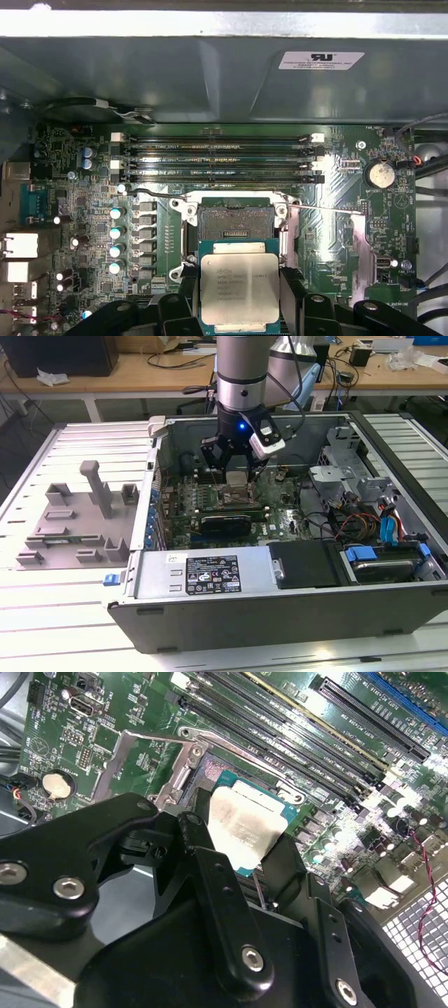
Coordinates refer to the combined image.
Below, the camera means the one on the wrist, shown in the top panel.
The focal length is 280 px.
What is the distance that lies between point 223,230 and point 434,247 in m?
0.179

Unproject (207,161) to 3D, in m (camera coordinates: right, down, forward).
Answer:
(-0.012, -0.008, 0.218)

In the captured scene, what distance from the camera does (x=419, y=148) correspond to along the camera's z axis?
9.29 inches

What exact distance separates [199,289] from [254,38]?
128 mm

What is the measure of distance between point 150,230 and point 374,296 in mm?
182

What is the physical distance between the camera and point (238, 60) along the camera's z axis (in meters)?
0.108

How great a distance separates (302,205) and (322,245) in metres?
0.037

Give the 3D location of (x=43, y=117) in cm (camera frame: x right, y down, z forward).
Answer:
(-12.7, -3.9, 19.4)

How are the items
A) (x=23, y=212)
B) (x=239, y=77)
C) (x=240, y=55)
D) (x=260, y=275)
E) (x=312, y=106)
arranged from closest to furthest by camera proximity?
(x=240, y=55) → (x=239, y=77) → (x=260, y=275) → (x=312, y=106) → (x=23, y=212)

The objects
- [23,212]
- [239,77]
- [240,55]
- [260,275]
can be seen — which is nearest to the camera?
[240,55]

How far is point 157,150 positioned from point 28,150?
0.321 ft

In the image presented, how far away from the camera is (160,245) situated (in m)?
0.217

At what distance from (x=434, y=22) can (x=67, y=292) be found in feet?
0.860

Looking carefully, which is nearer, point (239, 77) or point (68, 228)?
point (239, 77)

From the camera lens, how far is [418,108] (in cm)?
17.8

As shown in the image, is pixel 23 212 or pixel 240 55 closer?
pixel 240 55

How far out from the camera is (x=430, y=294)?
187 mm

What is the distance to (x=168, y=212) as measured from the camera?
0.218 meters

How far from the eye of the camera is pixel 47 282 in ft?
0.694

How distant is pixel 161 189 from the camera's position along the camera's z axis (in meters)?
0.219

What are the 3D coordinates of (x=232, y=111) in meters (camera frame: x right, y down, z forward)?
(0.006, -0.041, 0.190)

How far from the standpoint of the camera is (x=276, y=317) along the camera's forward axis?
150mm
